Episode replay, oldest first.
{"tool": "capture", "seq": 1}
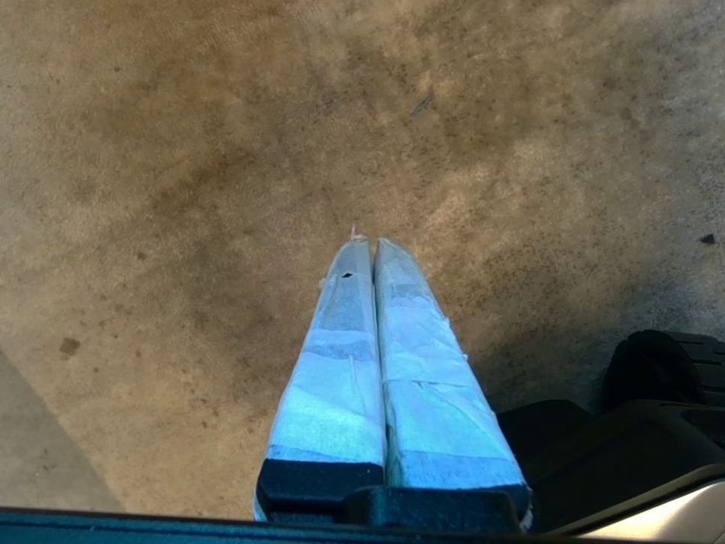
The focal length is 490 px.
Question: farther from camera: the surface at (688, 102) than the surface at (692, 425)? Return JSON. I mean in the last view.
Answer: {"answer": true}

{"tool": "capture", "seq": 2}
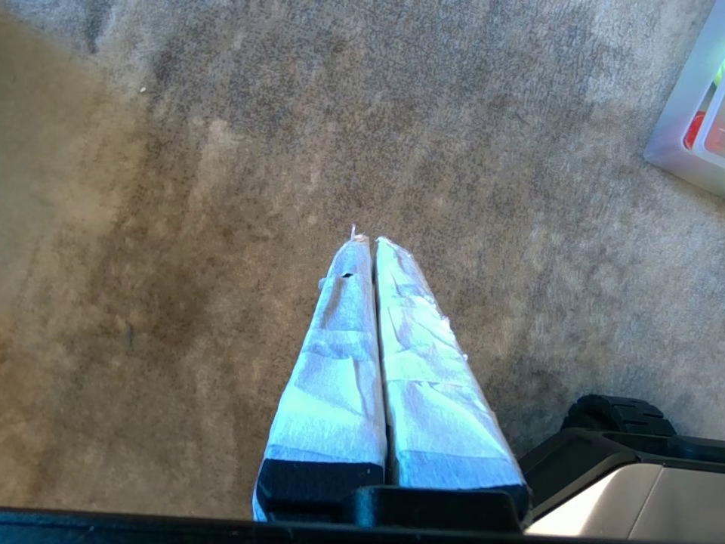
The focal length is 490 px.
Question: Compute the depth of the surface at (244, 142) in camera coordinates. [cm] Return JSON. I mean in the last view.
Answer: {"answer_cm": 56.2}

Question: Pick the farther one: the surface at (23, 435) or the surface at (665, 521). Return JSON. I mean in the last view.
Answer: {"answer": "surface at (23, 435)"}

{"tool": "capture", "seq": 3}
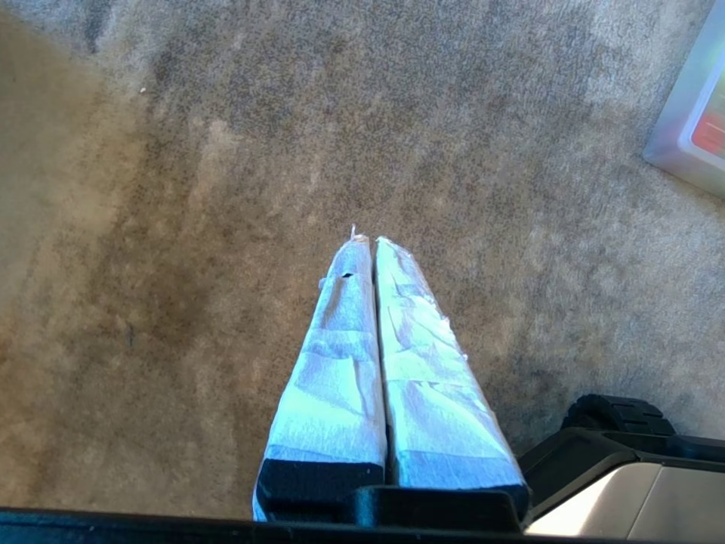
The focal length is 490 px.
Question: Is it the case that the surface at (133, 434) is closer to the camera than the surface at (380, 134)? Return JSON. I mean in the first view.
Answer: {"answer": false}

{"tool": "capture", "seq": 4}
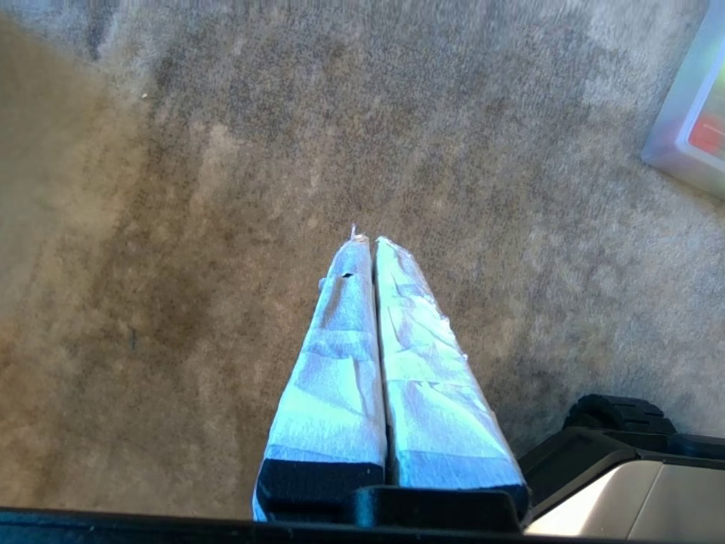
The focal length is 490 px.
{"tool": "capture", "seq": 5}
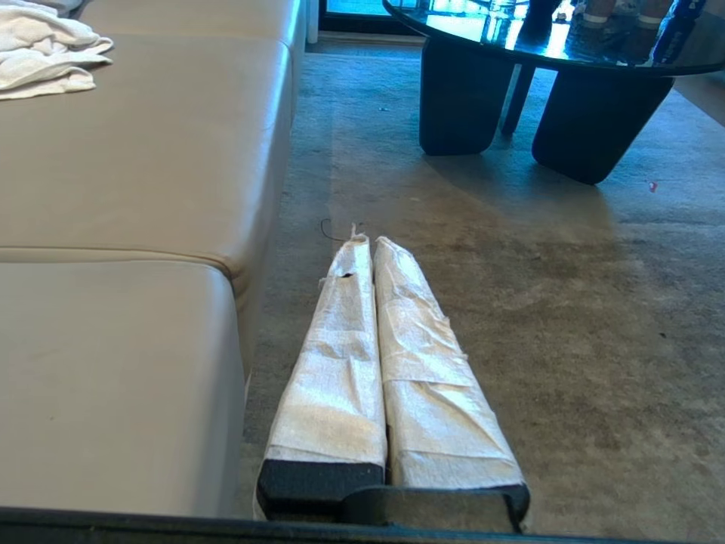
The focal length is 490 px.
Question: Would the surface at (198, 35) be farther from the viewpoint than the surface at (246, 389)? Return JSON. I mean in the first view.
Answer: {"answer": false}

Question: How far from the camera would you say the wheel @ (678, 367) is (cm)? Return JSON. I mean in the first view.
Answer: {"answer_cm": 44.4}

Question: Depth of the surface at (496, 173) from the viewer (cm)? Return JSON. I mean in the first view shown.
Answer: {"answer_cm": 47.5}

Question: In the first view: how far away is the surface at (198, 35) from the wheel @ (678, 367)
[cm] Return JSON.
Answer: {"answer_cm": 51.0}

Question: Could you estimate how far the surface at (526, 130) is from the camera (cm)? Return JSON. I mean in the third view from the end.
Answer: {"answer_cm": 59.6}

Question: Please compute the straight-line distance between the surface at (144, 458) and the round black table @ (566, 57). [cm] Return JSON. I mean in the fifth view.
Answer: {"answer_cm": 111.6}

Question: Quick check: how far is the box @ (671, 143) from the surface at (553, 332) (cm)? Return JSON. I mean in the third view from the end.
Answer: {"answer_cm": 24.0}

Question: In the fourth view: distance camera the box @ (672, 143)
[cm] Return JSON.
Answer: {"answer_cm": 54.7}

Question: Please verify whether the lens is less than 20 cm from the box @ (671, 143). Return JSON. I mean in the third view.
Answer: {"answer": false}

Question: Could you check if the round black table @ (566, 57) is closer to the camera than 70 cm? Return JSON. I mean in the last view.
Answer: {"answer": false}

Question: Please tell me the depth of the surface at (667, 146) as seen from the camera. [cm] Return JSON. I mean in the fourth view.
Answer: {"answer_cm": 56.0}

